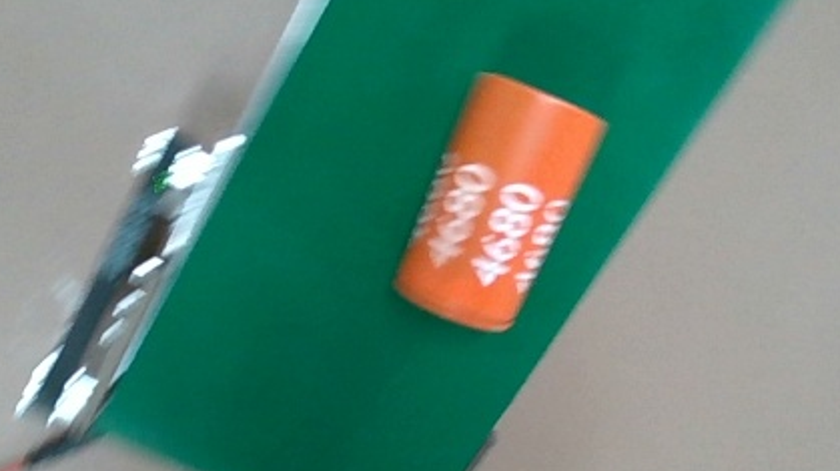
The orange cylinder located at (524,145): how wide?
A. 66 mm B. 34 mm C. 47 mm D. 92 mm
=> C
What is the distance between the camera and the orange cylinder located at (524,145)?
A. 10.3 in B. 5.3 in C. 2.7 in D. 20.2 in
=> A
